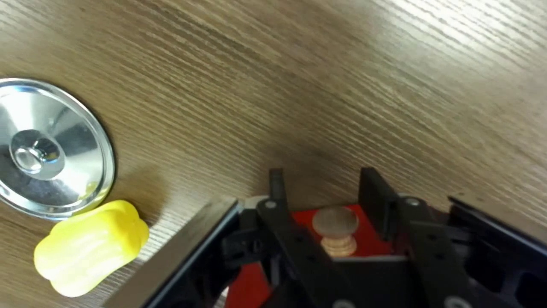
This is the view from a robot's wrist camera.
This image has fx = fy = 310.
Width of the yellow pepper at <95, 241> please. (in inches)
1.7 inches.
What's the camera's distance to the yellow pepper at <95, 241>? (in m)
0.192 meters.
